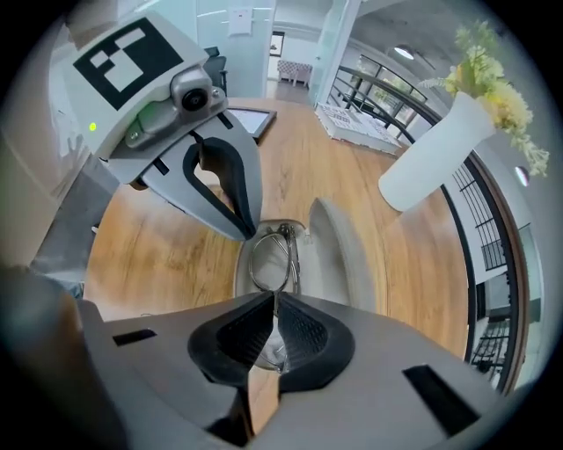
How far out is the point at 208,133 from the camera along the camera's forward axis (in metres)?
0.09

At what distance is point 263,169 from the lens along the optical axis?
22.6cm

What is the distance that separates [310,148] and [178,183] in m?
0.27

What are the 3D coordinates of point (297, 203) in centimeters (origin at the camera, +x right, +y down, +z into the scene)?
(2.9, -3.5, 20.5)

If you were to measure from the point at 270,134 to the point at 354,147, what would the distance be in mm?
223

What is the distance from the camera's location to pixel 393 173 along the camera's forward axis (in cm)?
20.3

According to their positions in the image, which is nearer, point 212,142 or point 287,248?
point 212,142

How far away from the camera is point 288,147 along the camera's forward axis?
25.8 centimetres

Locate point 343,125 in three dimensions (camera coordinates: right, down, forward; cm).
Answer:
(16.4, -25.7, 27.3)

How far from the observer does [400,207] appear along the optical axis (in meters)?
0.22

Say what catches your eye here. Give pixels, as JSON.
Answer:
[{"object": "glasses", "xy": [270, 256]}]

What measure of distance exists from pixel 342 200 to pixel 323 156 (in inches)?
4.44

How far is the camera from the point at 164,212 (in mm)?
175

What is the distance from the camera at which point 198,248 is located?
0.16m

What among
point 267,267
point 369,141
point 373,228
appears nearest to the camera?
point 267,267

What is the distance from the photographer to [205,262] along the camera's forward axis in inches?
6.13

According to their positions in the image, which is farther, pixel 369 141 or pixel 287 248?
pixel 369 141

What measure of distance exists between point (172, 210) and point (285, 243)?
7.20 inches
